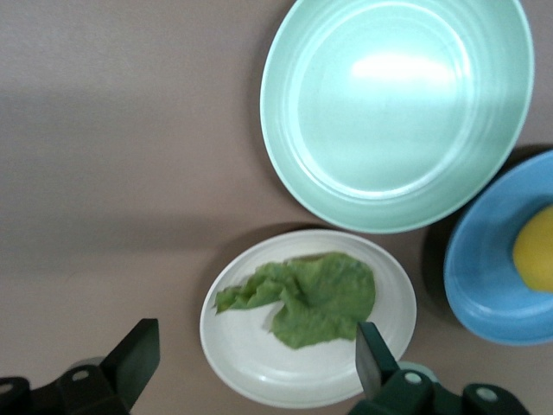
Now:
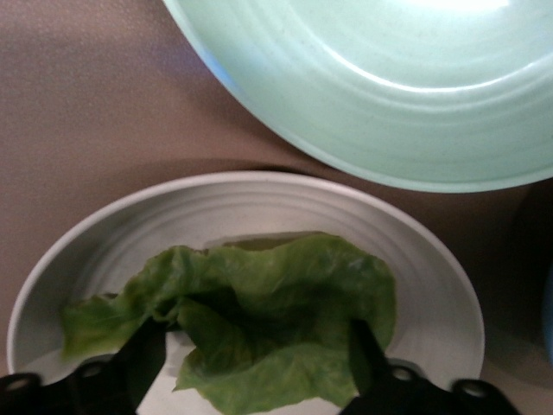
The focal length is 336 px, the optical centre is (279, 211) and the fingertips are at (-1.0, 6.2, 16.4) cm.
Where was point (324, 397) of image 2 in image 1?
[343, 336]
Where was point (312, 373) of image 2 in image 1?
[336, 323]
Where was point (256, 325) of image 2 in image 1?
[309, 298]
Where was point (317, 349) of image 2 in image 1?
[338, 310]
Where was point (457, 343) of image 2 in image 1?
[404, 303]
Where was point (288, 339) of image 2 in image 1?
[324, 305]
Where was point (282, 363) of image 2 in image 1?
[321, 318]
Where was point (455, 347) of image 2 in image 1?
[404, 305]
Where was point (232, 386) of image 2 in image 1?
[295, 331]
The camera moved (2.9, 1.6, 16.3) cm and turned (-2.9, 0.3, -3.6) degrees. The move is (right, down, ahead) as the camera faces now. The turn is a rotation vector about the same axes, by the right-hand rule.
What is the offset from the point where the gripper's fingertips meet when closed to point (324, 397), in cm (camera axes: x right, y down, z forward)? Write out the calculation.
In image 1: (343, 336)
Lens distortion: small
Without the rotation = (343, 336) rotated by (2.9, -0.3, 3.6) degrees = (333, 321)
Parallax in y = 321 - 397 = -76 px
Pixels from centre = 321 - 211 = 110 px
Depth = (focal length × move down - pixels from centre × move ahead) / parallax = (336 × 1.6 - 110 × 16.3) / (-76) = (537.6 - 1793) / (-76) = -1255.4 / (-76) = 16.5 cm
Right of the camera = (x - centre x) × depth / focal length = (324 - 279) × 16.5 / 336 = 2.2 cm
Down from the camera = (y - centre y) × depth / focal length = (397 - 211) × 16.5 / 336 = 9.1 cm
Offset = (right, down, depth) - fingertips = (2.2, 9.1, 16.5) - (-1.0, 6.2, 16.4) = (3.2, 2.9, 0.1) cm
Between the fingers? no
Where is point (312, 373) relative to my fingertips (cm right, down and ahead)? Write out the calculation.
In image 1: (336, 323)
Lens distortion: small
Without the rotation = (336, 323) rotated by (2.9, -0.3, 3.6) degrees = (327, 308)
Parallax in y = 308 - 373 = -65 px
Pixels from centre = 308 - 211 = 97 px
Depth = (focal length × move down - pixels from centre × move ahead) / parallax = (336 × 1.6 - 97 × 16.3) / (-65) = (537.6 - 1581.1) / (-65) = -1043.5 / (-65) = 16.1 cm
Right of the camera = (x - centre x) × depth / focal length = (312 - 279) × 16.1 / 336 = 1.6 cm
Down from the camera = (y - centre y) × depth / focal length = (373 - 211) × 16.1 / 336 = 7.8 cm
Offset = (right, down, depth) - fingertips = (1.6, 7.8, 16.1) - (-1.0, 6.2, 16.4) = (2.6, 1.6, -0.3) cm
Between the fingers? maybe
